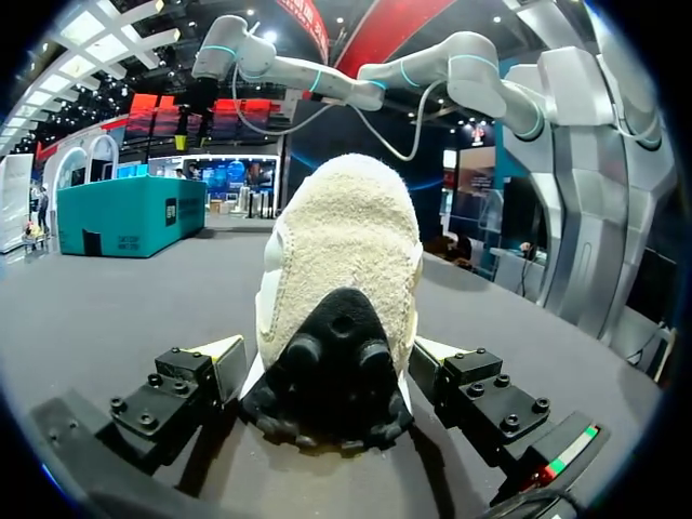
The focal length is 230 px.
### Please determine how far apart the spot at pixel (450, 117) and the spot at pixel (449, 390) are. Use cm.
587.2 cm

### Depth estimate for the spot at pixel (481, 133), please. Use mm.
3254 mm

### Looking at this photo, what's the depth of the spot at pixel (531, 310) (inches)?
9.4 in

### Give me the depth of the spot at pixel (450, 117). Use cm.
414.4 cm

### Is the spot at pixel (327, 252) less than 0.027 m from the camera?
no

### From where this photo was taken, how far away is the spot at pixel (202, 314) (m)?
0.180 m

